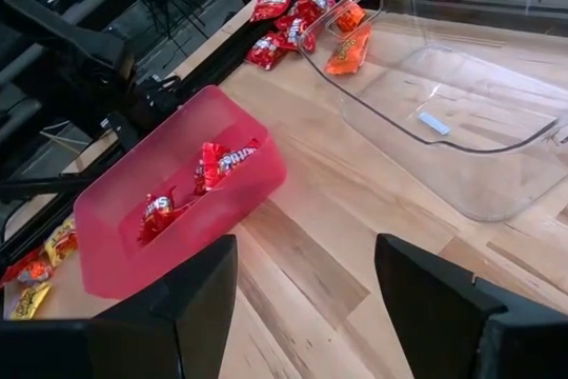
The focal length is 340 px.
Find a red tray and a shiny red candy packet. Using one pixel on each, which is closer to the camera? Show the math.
Red tray: at (121, 266), depth ≈ 34.9 cm
Shiny red candy packet: at (266, 53), depth ≈ 56.8 cm
Compare the depths: 34.9 < 56.8
Closer to the camera: red tray
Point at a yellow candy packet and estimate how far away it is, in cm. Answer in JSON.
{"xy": [33, 295], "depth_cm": 48.0}
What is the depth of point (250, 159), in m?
0.356
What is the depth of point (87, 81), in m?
0.491
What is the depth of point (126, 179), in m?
0.485
